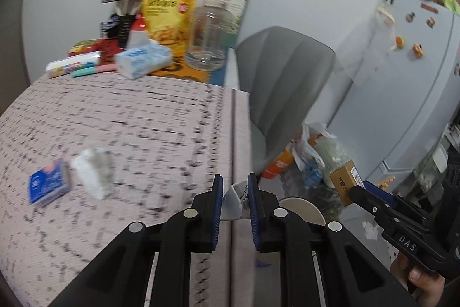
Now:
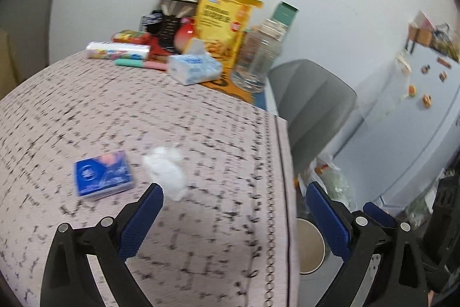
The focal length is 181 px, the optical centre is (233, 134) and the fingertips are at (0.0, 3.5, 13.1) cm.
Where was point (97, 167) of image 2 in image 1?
[42, 176]
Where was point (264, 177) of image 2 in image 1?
[205, 163]
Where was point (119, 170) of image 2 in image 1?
[54, 176]
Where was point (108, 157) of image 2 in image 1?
[50, 166]
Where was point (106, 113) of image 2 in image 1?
[58, 126]
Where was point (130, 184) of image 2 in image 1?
[64, 188]
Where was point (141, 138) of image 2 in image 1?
[81, 142]
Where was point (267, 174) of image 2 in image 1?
[209, 159]
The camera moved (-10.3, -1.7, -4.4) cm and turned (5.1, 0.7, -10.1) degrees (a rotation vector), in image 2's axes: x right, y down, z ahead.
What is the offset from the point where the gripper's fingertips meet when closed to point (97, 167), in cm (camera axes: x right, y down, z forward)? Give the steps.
Match in image 1: (42, 176)
Lens distortion: too large to triangulate
Depth by eye ≈ 16.5 cm
Right of the camera ≈ -16.1 cm
Down from the camera ≈ 3.9 cm
Offset = (right, down, depth) − fingertips = (-16.1, 3.9, 16.5) − (0.0, 3.5, 13.1) = (-16.1, 0.4, 3.4) cm
Is that point where the fingertips would close? no
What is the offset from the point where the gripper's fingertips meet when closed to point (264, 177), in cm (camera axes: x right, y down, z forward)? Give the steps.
Match in image 1: (205, 163)
Lens distortion: small
With the camera's turn undone = (205, 163) rotated by (-5.1, -0.7, 10.1) degrees = (196, 174)
Shift in x = 196 − 264 = -68 px
Pixels from centre = 196 − 233 = -37 px
Depth = (focal length × move right − pixels from centre × move ahead) ÷ shift = (181 × (-10.3) − (-37) × (-4.4)) ÷ (-68) = (-1864.3 − 162.8) ÷ (-68) = -2027.1 ÷ (-68) = 29.8 cm
Right of the camera ≈ 5.3 cm
Down from the camera ≈ 7.4 cm
Offset = (right, down, depth) − fingertips = (5.3, 7.4, 29.8) − (0.0, 3.5, 13.1) = (5.3, 3.9, 16.7) cm
Is that point where the fingertips would close? no
